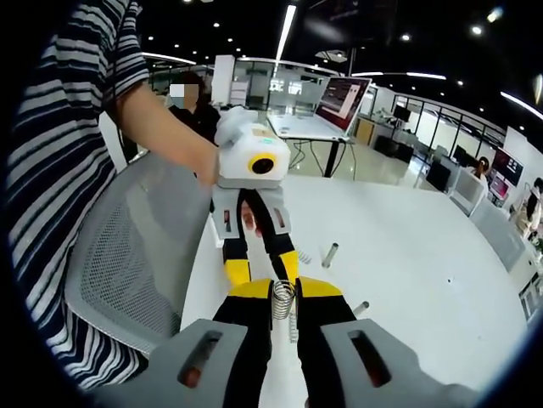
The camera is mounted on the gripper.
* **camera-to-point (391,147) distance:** 13.2 ft
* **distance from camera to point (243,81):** 14.2 ft
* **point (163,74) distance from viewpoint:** 10.6 ft
